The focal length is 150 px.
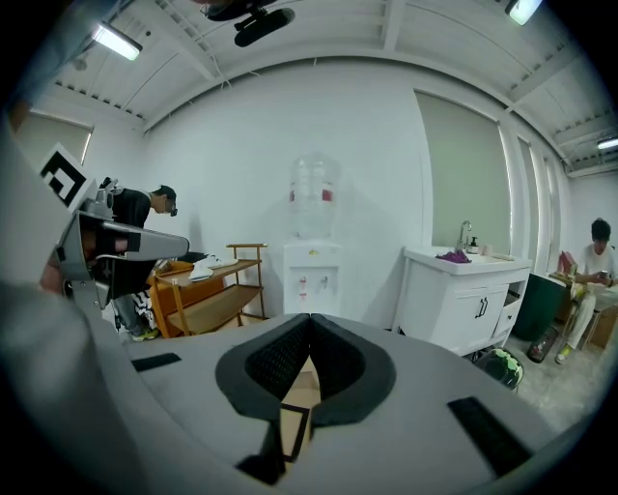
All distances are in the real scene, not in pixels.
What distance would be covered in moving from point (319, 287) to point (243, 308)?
2.933 feet

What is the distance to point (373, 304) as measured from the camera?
3.419ft

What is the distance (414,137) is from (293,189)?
3.642ft

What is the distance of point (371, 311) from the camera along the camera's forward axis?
41.28 inches

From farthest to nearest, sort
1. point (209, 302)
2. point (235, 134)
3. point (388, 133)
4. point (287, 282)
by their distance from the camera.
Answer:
point (235, 134), point (388, 133), point (209, 302), point (287, 282)

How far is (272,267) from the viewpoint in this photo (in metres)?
1.172

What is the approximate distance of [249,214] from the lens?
1.169 metres

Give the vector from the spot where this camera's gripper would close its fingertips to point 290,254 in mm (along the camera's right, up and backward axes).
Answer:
(-87, -6, -575)

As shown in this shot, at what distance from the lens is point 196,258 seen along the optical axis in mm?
1243

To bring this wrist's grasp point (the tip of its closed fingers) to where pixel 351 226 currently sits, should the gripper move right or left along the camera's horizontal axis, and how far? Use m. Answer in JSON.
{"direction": "right", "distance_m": 0.302}

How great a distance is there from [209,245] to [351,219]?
133.3cm

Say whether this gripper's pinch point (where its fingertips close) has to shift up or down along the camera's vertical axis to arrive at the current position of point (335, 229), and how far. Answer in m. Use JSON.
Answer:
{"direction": "up", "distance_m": 0.146}

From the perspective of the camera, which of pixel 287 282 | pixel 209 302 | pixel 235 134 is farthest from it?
pixel 235 134

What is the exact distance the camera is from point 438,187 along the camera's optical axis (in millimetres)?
920

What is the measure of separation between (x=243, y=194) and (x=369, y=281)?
124.8cm

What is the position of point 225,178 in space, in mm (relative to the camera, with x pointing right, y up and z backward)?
(-791, 597, -1191)

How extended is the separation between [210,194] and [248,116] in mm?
863

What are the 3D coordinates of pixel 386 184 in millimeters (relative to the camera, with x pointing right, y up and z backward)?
(564, 428, -964)

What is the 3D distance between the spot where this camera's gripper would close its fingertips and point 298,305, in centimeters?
68.3

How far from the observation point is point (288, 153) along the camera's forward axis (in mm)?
1073

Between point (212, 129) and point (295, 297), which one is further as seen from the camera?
point (212, 129)

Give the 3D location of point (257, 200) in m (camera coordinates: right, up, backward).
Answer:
(-0.438, 0.346, -1.148)

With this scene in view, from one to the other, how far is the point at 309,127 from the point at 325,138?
0.186 meters

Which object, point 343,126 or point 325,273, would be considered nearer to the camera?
point 325,273

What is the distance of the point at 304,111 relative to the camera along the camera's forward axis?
1019 millimetres

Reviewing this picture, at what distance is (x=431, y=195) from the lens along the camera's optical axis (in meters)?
0.910

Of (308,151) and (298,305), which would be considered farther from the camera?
(308,151)
